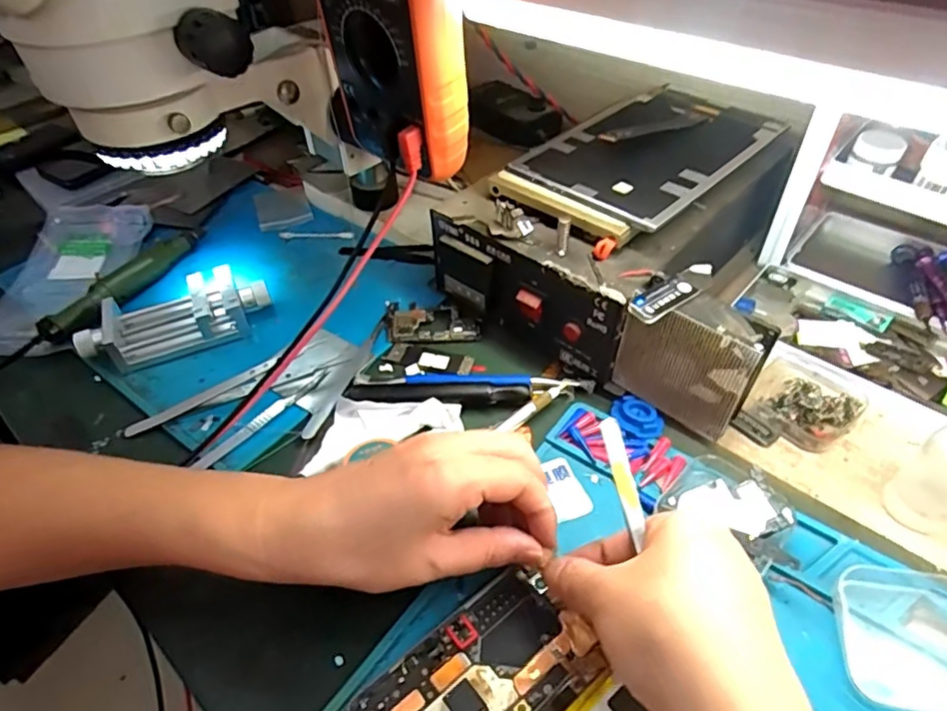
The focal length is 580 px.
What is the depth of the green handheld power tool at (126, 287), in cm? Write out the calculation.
Edge pixels: (42, 340), (194, 233)
True span across the view ≈ 16.0 cm
Apparent span = √((194 − 42)² + (340 − 233)²) = 186 px
Distance from the camera = focal length × true span / apparent span = 580 × 16.0 / 186 = 49.9 cm
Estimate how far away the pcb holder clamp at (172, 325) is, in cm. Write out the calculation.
Edge pixels: (74, 348), (268, 291)
True span across the view ≈ 16.1 cm
Apparent span = √((268 − 74)² + (348 − 291)²) = 202 px
Distance from the camera = focal length × true span / apparent span = 580 × 16.1 / 202 = 46.2 cm
